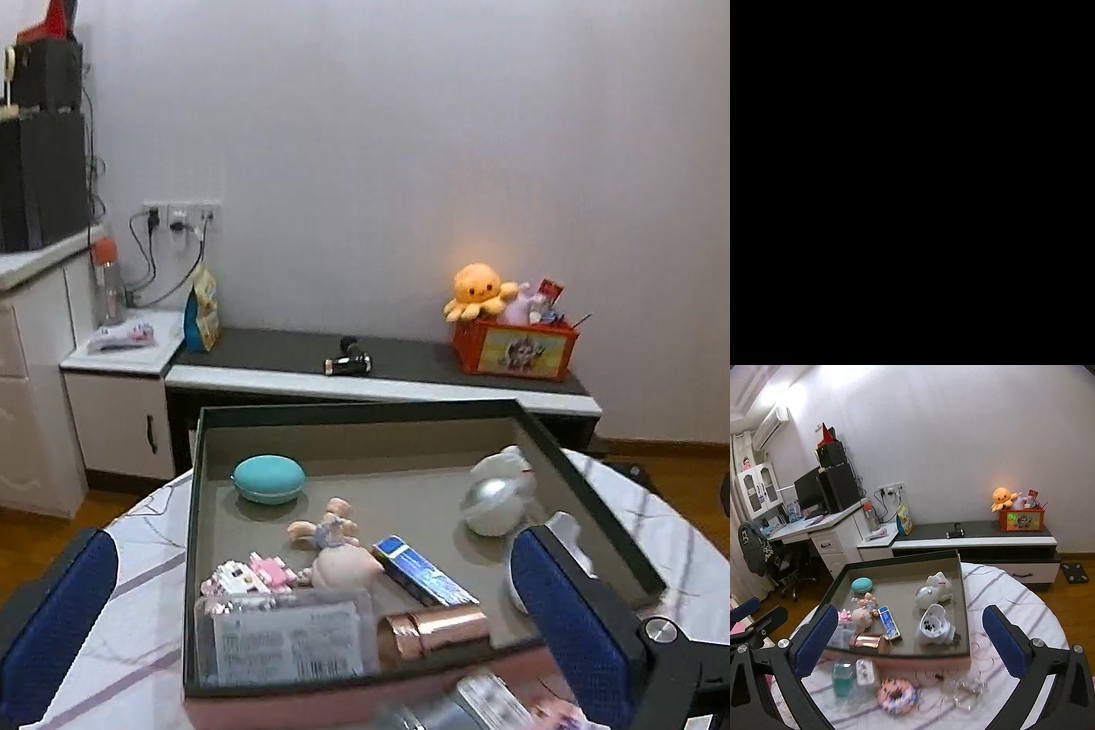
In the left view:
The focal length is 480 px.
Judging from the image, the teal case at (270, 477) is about 5.3 centimeters long.
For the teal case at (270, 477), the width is 3.8 centimeters.
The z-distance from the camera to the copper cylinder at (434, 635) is 20.8 centimeters.
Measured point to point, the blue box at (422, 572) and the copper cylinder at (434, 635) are 7.1 centimeters apart.
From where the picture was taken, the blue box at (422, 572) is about 27.8 centimeters away.
